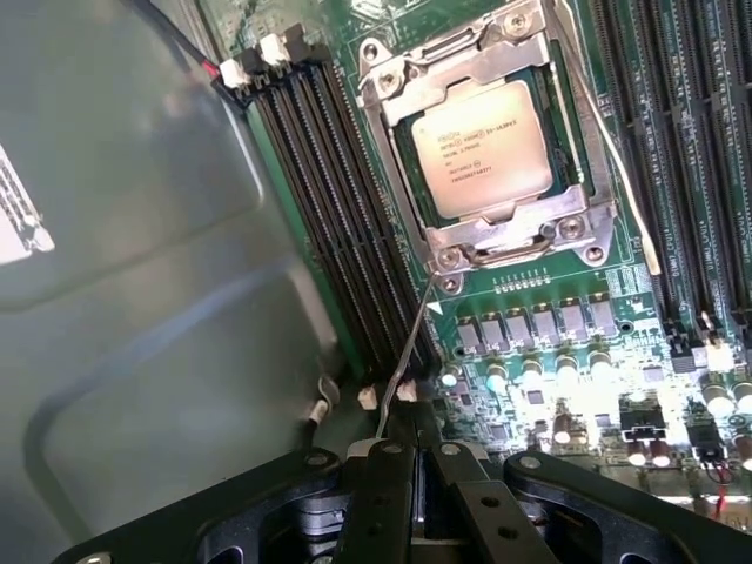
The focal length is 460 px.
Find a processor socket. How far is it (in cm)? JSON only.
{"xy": [484, 123], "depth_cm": 16.0}
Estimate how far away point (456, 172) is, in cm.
17.0
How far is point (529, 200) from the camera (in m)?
0.164
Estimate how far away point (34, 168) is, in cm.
12.2
